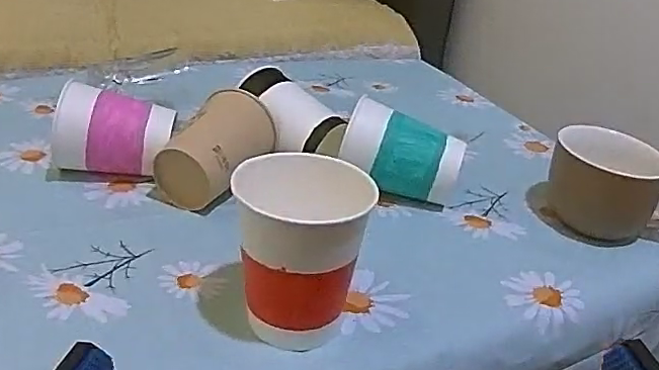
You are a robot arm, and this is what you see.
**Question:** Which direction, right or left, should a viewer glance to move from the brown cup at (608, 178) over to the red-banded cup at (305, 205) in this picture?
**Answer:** left

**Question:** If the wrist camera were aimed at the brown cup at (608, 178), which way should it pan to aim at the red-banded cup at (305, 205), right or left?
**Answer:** left

